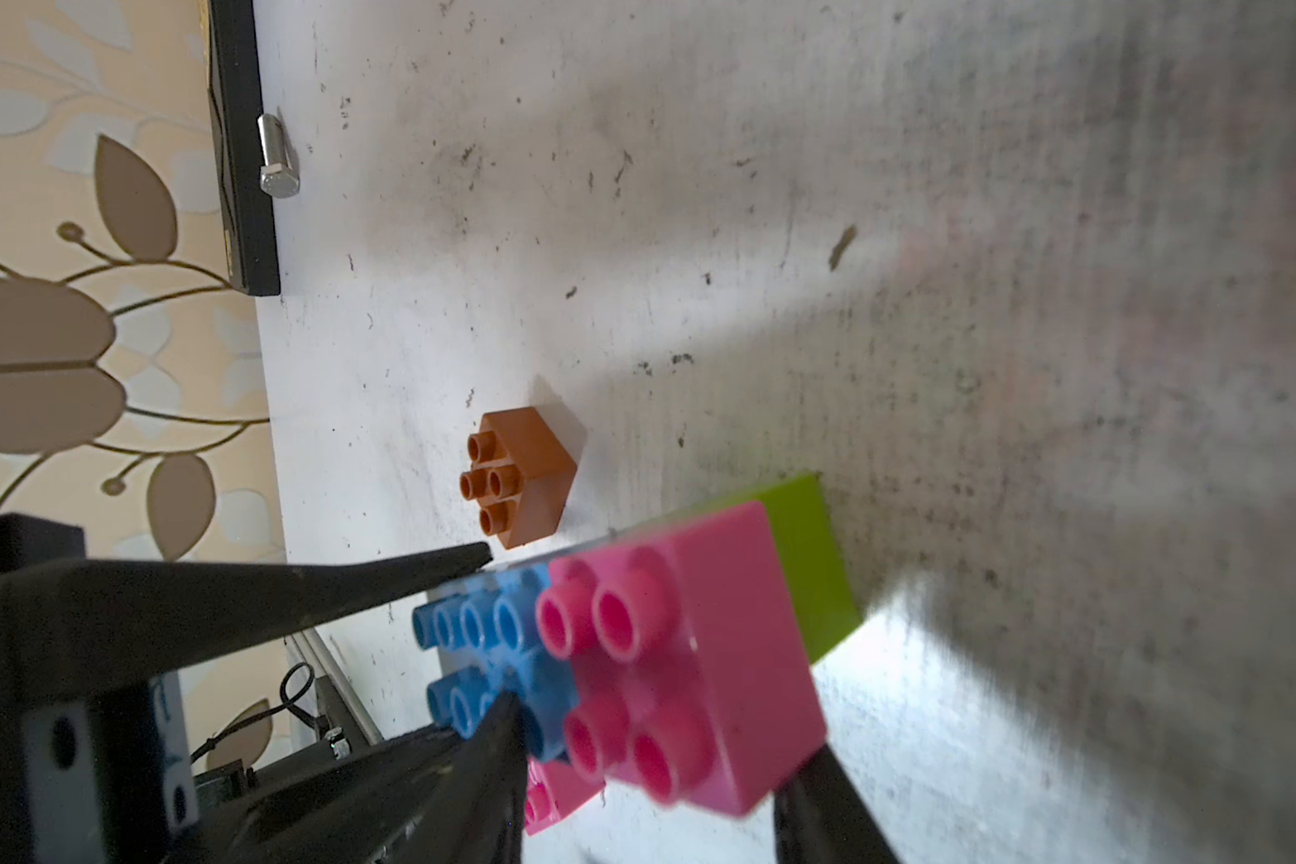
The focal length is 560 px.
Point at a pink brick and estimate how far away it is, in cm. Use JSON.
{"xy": [695, 717], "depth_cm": 7.1}
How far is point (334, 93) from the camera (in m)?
0.30
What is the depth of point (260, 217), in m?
0.45
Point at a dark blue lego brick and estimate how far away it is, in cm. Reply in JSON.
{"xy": [480, 624], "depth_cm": 10.4}
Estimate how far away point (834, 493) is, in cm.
11.3
